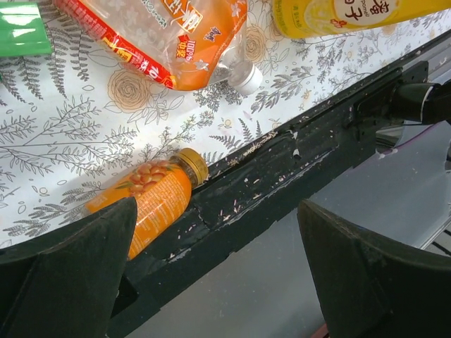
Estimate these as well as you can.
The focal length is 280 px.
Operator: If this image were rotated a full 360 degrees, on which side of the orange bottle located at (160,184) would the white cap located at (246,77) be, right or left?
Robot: right
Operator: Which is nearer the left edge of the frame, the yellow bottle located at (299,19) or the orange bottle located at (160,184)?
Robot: the orange bottle
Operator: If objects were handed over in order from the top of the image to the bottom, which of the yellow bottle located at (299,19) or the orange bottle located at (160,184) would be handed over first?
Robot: the yellow bottle
